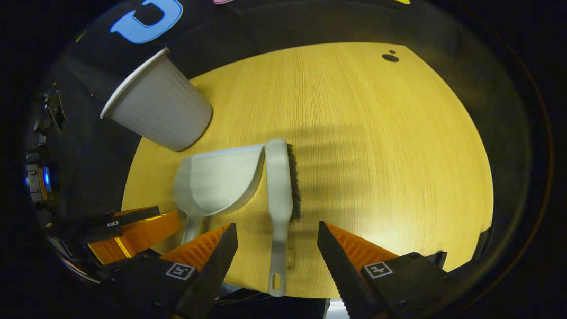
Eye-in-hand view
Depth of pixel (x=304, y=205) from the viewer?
Somewhere near 25.5 cm.
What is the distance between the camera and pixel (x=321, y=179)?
26.6 cm or so.
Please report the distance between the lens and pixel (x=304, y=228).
That's 23.9 cm.
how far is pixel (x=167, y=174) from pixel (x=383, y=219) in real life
They're about 49.8 cm apart.
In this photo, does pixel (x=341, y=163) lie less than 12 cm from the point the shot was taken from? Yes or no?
no
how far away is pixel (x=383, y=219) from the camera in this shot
I'd estimate 21.0 cm.
